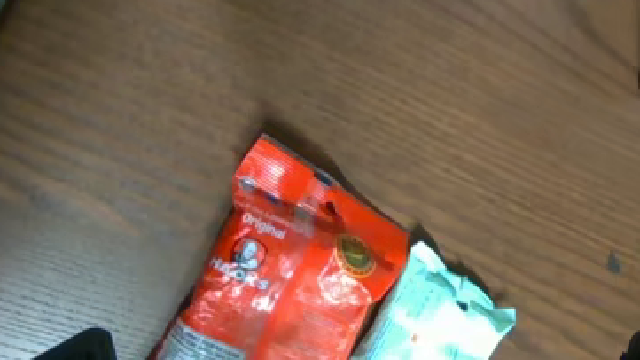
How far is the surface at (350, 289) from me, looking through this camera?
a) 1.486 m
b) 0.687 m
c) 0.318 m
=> c
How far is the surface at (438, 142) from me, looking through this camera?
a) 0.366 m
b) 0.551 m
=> a
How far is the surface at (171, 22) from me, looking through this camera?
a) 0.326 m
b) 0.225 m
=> a
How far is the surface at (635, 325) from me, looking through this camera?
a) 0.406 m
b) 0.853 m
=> a
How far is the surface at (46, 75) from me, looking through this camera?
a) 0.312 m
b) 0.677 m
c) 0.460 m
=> a
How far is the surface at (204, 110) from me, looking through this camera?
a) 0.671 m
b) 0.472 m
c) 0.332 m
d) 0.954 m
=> c
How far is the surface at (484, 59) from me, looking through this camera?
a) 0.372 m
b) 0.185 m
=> a
